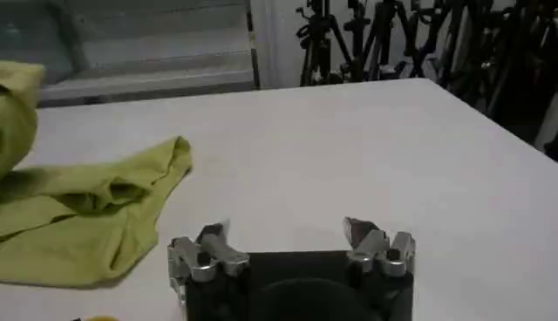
### Has the shirt at <96, 222> got more than 700 mm of space between it and the camera?
[A] Yes
[B] No
B

### Tell me the distance from the viewpoint to the surface at <42, 129>.
[A] 1837 mm
[B] 1026 mm
[C] 320 mm
[D] 573 mm
D

### Of the two, the surface at <460, 140> and the surface at <162, 37>, which one is farther back?
[A] the surface at <162, 37>
[B] the surface at <460, 140>
A

### Report the depth value at the surface at <15, 200>.
[A] 179 mm
[B] 341 mm
B

### depth from camera for the surface at <104, 117>
[A] 212 mm
[B] 300 mm
[C] 601 mm
[D] 425 mm
C

### At what distance from the camera does the surface at <390, 180> appear?
[A] 329 mm
[B] 482 mm
A

### Estimate depth: the surface at <24, 82>.
[A] 2052 mm
[B] 1069 mm
[C] 557 mm
[D] 290 mm
D

